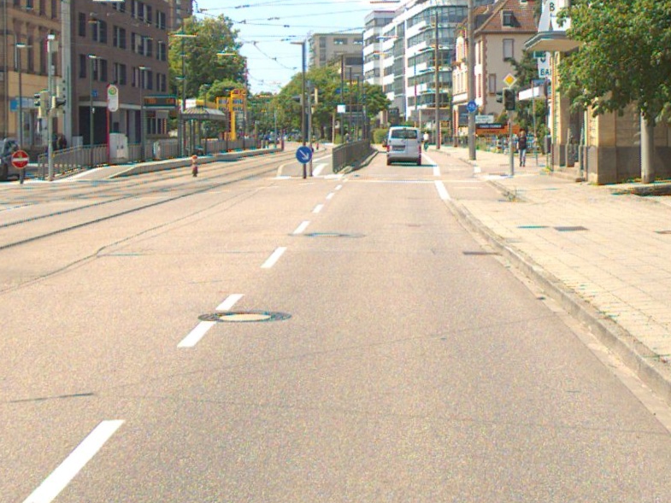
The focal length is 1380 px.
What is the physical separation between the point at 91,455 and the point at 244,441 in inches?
29.9

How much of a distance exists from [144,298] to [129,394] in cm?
538

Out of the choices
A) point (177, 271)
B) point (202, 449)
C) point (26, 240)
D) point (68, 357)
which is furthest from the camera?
point (26, 240)

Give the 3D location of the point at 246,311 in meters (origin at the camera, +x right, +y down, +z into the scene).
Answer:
(-0.79, 0.51, 12.56)

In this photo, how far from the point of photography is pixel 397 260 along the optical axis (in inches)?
718

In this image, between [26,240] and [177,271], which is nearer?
[177,271]

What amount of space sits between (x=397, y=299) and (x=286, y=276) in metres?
2.46

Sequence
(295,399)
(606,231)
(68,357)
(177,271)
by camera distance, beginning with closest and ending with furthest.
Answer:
(295,399), (68,357), (177,271), (606,231)

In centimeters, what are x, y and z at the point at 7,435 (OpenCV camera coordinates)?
(-167, 89, 728)

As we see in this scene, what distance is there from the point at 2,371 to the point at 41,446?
8.33 ft

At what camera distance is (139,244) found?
68.2ft

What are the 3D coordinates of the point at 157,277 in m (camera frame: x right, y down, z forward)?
(-2.02, 0.27, 16.05)

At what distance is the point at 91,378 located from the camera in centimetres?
898

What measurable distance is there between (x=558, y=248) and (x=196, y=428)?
38.1 ft

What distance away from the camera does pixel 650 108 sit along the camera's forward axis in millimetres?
34281

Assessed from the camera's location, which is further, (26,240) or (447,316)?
(26,240)

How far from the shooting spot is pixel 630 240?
19.2 m

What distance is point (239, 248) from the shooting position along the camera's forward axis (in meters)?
19.7

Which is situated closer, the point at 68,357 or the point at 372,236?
the point at 68,357

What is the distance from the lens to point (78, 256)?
62.8ft

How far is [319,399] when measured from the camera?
823 cm

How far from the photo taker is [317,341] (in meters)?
10.6

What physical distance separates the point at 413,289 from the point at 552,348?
4036 mm
